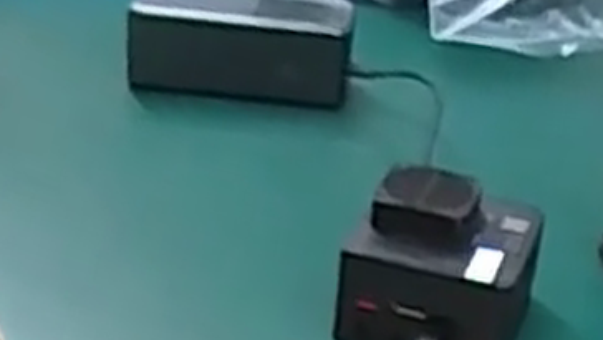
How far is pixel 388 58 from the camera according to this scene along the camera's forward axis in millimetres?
817

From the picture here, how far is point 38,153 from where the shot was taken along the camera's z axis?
2.295 feet

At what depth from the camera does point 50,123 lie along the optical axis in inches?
28.83

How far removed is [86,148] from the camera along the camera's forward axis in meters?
0.71

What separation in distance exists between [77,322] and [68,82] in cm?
25.5

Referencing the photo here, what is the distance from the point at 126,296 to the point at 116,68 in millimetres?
249

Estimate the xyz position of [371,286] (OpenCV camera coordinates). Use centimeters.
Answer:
(2.9, 4.7, 54.3)

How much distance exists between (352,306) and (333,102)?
0.26m

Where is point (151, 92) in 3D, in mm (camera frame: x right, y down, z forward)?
(-88, -46, 780)

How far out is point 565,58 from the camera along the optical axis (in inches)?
32.83

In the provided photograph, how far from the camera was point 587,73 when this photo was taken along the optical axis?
84.0 centimetres

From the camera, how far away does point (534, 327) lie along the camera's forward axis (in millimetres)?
577

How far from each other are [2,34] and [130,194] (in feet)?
0.71

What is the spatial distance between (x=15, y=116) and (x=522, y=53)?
0.31m

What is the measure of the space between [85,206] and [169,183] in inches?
2.05

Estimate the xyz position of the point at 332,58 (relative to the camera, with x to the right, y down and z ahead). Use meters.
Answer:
(0.018, -0.065, 0.783)

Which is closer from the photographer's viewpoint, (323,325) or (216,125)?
(323,325)

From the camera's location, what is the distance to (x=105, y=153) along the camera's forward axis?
28.12 inches

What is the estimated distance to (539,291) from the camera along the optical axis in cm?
60.0
